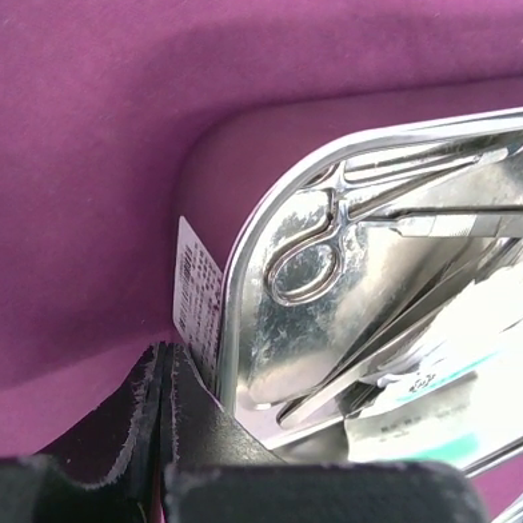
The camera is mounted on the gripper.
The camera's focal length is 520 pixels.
Prompt: how much left or right till im lined up with the small white label at (x=198, y=287)
Response: 0.8 cm right.

Prompt: What's the range from the camera to the small white label at (x=198, y=287)?
Response: 12.4 cm.

